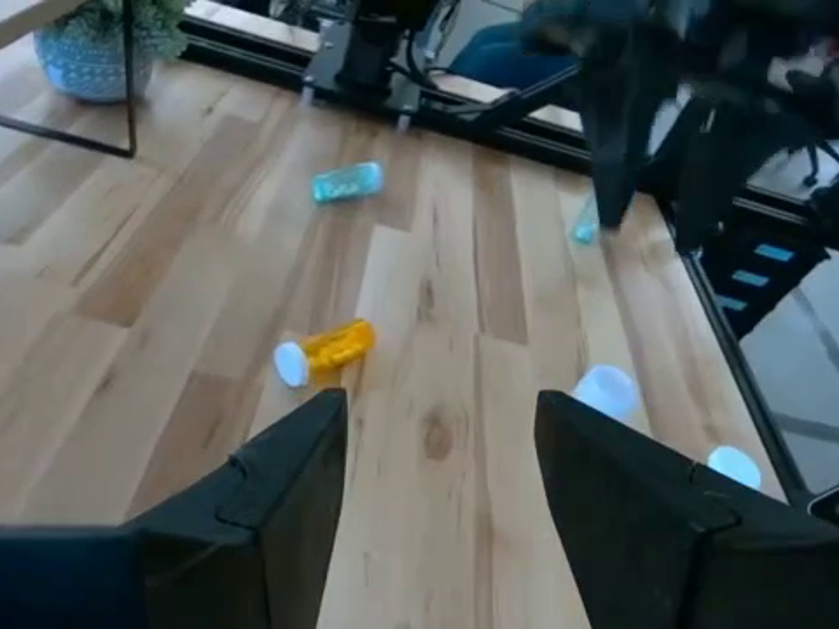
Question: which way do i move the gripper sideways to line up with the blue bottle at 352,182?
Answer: Left.

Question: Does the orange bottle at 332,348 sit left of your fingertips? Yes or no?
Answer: Yes.

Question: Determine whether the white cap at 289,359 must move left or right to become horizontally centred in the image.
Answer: Right.

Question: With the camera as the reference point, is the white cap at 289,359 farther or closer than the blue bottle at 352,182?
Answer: Closer.

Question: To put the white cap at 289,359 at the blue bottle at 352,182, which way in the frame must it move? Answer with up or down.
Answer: Up.

